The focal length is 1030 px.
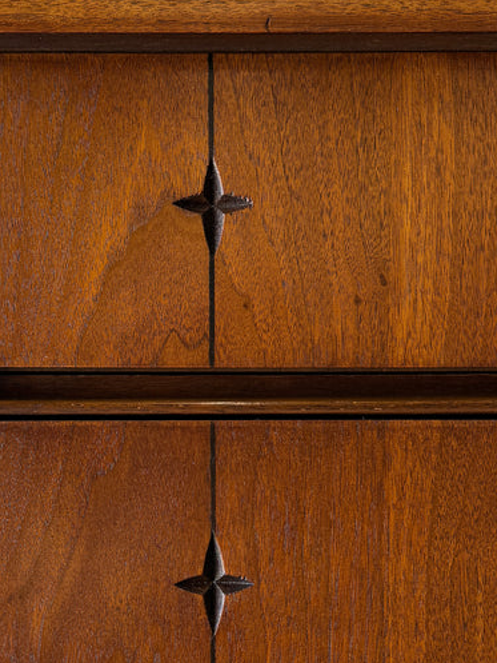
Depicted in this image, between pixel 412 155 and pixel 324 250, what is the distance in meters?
0.07

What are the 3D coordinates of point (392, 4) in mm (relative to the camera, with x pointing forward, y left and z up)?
(569, -77, 174)

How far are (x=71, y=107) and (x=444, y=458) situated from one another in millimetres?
283

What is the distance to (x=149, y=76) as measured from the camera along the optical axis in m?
0.58

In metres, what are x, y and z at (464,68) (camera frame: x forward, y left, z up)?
(0.59, -0.12, 0.15)

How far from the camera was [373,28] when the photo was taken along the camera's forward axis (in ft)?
1.87

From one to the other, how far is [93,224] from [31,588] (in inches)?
8.0

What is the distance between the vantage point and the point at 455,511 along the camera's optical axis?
556 mm

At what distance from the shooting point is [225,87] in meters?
0.59

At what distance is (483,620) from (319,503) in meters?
0.11

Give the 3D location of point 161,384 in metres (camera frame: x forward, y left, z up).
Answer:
(0.59, 0.05, -0.03)

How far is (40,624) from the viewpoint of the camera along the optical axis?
21.5 inches

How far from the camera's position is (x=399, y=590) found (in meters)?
0.55

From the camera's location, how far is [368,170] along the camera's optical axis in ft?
1.90

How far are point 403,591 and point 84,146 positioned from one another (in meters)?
0.30

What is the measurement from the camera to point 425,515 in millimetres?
556

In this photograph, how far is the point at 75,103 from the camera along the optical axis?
1.91 ft

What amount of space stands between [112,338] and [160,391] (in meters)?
0.04
